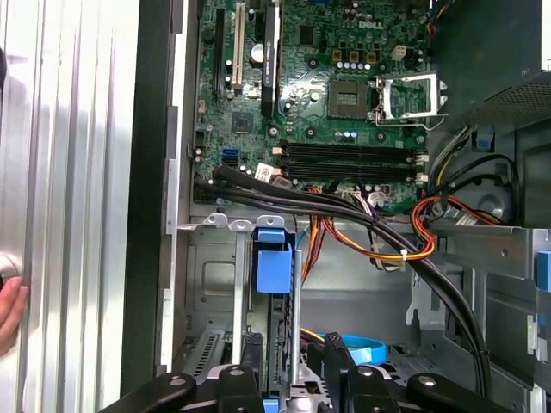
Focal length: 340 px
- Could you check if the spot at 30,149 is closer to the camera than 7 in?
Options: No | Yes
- No
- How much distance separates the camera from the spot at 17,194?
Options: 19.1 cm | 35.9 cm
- 35.9 cm
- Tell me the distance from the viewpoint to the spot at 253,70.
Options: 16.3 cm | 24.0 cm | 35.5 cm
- 35.5 cm
